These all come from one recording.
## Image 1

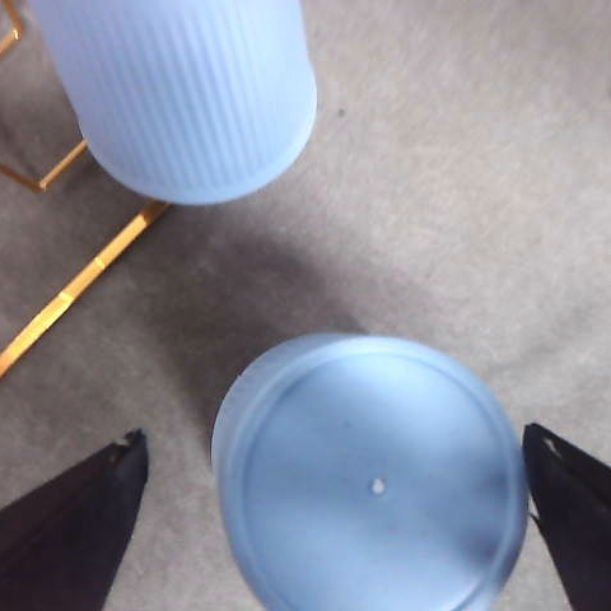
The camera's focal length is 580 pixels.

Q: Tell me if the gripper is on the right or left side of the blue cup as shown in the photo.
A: Right
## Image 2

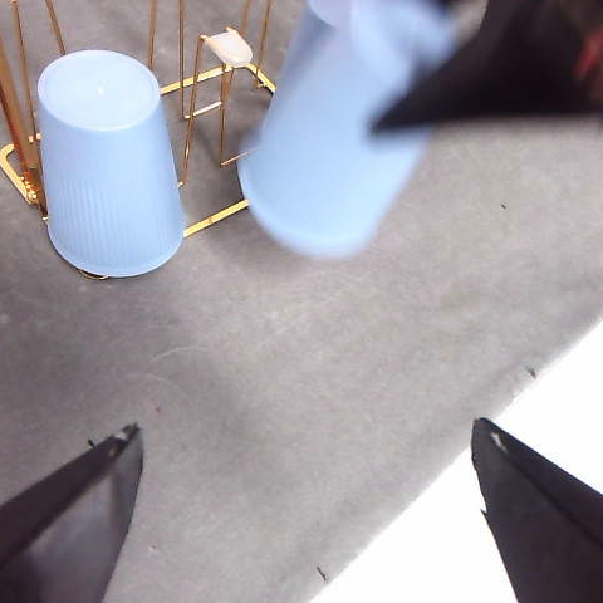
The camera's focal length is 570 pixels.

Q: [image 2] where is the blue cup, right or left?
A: Left
